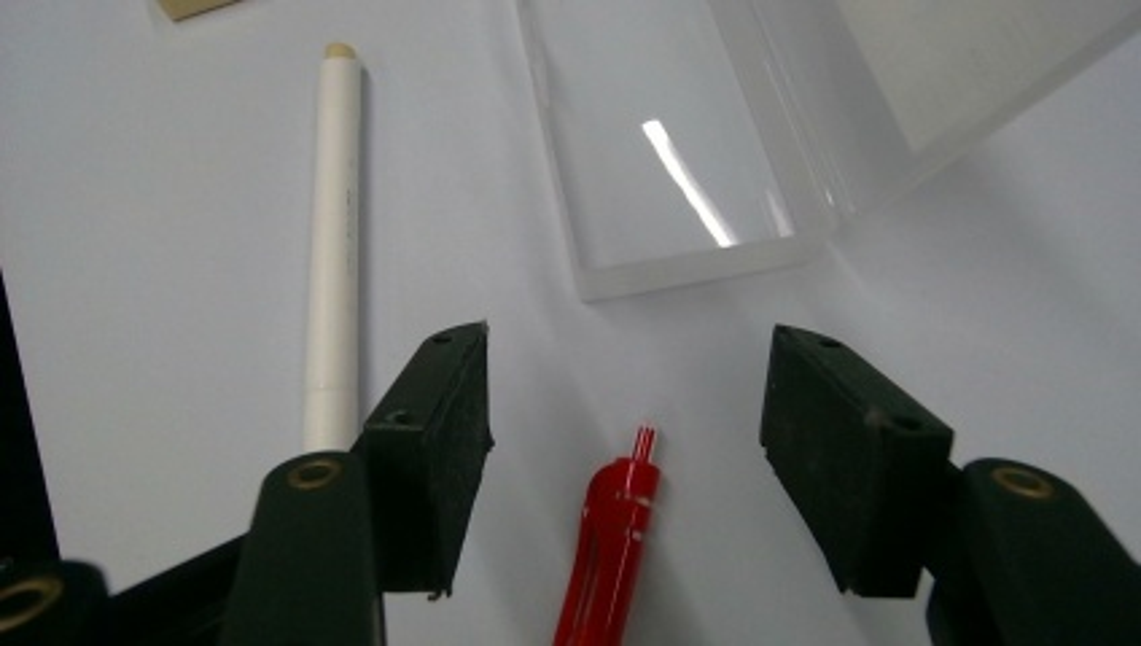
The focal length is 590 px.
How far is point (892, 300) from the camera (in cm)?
16.4
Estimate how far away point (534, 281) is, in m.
0.169
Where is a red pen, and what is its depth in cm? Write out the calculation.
Position in the image: (612, 539)
Edges: (580, 530), (643, 545)
Span in the image = sqrt((643 - 580)^2 + (545 - 530)^2) = 65 px
Actual span ≈ 1.5 cm
Depth = focal length * actual span / span in the image = 590 * 1.5 / 65 = 13.6 cm
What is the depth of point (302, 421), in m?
0.150
